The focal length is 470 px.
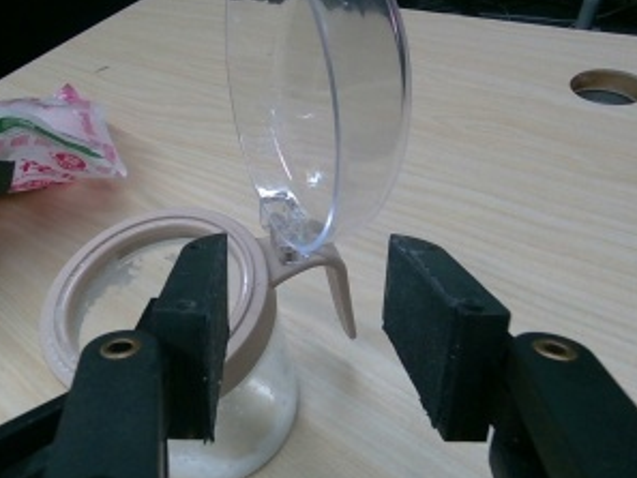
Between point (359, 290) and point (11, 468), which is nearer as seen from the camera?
point (11, 468)

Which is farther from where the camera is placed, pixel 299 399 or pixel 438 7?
pixel 438 7

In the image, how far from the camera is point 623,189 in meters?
0.296

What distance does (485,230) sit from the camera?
0.281m

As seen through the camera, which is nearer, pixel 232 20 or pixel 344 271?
pixel 232 20

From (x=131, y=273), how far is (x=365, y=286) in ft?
0.427

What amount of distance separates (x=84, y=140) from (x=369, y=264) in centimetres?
19.3

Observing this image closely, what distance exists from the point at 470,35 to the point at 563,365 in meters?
0.438

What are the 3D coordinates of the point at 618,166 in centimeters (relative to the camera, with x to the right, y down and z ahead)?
(18.4, -4.5, 30.9)

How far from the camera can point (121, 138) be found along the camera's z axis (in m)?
0.381

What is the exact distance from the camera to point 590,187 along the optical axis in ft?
0.981

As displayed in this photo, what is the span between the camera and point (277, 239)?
150 millimetres

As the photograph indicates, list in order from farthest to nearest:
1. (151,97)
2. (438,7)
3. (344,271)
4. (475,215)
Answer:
(438,7) > (151,97) > (475,215) > (344,271)

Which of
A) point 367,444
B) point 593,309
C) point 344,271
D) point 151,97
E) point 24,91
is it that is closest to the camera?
point 344,271

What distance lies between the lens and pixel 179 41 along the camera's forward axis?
1.629 feet

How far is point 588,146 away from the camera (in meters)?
0.324

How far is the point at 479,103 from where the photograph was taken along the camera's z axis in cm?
36.7

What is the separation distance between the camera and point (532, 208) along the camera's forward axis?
0.291m

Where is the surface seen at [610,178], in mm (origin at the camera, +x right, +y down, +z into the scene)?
(175, -36, 302)

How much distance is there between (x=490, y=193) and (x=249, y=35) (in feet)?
0.672

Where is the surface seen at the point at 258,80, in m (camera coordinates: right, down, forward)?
(-0.020, -0.053, 0.154)

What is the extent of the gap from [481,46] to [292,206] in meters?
0.349

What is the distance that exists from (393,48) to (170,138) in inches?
12.38
